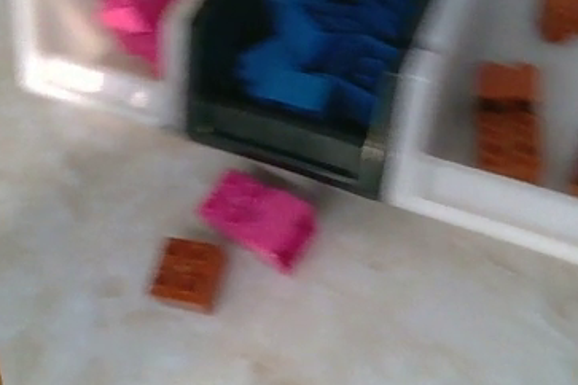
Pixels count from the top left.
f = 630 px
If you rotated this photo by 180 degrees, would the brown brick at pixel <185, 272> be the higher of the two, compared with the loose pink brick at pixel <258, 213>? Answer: Yes.
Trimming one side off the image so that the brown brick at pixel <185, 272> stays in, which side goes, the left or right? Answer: Right.
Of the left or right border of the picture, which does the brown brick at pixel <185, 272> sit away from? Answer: Right.
